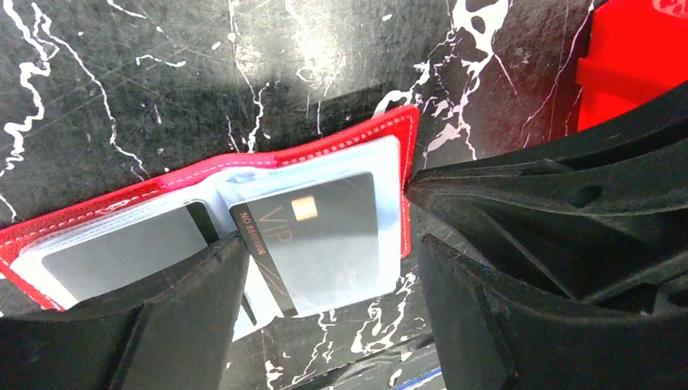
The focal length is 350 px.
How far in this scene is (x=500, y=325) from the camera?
0.077m

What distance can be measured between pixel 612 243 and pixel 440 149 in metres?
0.083

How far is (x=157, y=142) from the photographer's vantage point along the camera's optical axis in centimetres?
11.6

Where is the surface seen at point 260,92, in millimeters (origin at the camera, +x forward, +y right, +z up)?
(120, -27, 36)

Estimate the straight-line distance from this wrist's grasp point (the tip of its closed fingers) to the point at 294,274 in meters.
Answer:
0.027

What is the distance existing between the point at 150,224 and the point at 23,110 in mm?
48

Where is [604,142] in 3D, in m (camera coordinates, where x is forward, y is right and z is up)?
(0.106, 0.082, 0.017)

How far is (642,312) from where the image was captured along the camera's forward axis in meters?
0.098

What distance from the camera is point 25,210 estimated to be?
11.2 centimetres

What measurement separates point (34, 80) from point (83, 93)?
1.1 centimetres

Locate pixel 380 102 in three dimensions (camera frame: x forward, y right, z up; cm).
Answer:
(14.3, 1.7, 3.9)

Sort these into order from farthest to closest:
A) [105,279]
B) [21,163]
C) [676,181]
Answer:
[105,279]
[21,163]
[676,181]

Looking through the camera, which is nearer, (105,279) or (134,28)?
(134,28)

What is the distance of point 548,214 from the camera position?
121 mm

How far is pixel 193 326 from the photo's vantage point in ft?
0.312

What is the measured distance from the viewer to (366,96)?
13.8 cm

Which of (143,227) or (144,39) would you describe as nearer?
(144,39)

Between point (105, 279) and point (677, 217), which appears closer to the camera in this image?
point (677, 217)

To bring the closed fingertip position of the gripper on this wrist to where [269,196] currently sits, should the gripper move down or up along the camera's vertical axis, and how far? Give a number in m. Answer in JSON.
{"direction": "up", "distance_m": 0.018}

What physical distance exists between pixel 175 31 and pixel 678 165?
0.134m

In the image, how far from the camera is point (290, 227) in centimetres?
14.3

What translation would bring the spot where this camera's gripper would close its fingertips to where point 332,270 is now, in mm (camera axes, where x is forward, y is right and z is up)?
(17, 0, -17)

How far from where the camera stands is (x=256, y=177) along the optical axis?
12.9cm

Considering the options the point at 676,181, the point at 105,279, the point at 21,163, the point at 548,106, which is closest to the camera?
the point at 676,181

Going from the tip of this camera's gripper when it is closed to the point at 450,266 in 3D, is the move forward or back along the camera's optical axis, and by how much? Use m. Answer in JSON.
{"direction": "back", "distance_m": 0.040}

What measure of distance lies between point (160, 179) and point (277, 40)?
0.063 m

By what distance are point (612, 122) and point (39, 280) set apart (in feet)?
0.643
